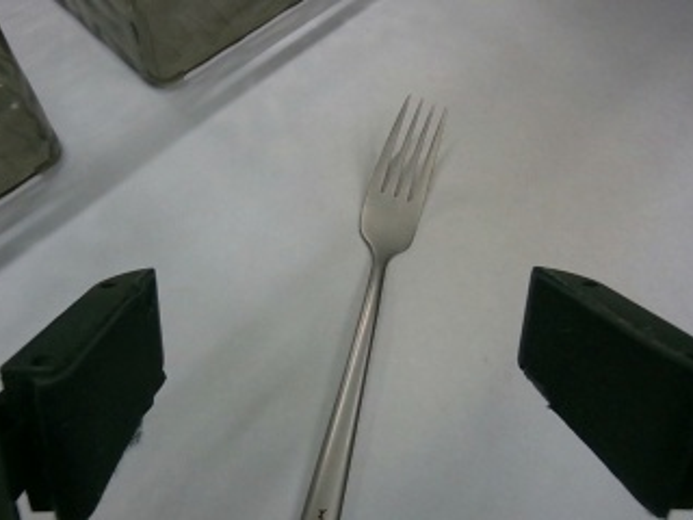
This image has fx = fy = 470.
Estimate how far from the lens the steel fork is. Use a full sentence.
In camera coordinates, the steel fork has a depth of 195 mm.
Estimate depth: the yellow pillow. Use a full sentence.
There isn't a yellow pillow in this view.
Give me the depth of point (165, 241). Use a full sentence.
The photo places point (165, 241) at a depth of 173 mm.
